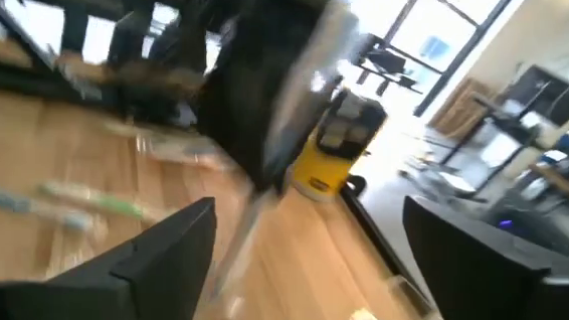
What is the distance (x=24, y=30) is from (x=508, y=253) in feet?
1.886

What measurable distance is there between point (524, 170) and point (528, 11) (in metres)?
2.782

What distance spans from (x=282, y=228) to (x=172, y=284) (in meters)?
0.466

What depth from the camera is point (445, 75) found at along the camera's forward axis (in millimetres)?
4961

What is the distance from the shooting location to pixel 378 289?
0.524 metres

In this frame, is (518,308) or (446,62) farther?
(446,62)

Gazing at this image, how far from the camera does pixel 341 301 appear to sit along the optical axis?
1.537ft

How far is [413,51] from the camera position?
4.674 m

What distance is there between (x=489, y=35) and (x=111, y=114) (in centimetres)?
541.5

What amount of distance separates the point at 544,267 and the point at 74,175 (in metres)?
0.478

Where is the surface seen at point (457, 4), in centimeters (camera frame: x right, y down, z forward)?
(236.6, -211.9, 434.9)

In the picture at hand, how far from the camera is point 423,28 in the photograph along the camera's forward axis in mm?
4484

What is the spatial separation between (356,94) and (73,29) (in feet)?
2.651

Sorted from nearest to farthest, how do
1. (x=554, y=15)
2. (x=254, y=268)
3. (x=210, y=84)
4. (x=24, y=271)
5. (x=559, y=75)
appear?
1. (x=210, y=84)
2. (x=24, y=271)
3. (x=254, y=268)
4. (x=559, y=75)
5. (x=554, y=15)

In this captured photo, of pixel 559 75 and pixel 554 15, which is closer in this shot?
pixel 559 75

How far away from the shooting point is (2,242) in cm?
31.7

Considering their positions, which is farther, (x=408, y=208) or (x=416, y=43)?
(x=416, y=43)

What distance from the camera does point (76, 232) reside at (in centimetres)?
35.9

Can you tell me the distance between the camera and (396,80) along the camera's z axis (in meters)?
3.007

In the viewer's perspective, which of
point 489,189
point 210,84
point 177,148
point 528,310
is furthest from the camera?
point 489,189

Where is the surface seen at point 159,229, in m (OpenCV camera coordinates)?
(-0.030, 0.017, 0.079)

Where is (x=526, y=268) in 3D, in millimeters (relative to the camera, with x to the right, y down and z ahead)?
(46, 20, 61)

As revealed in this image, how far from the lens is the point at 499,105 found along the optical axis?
3237 millimetres
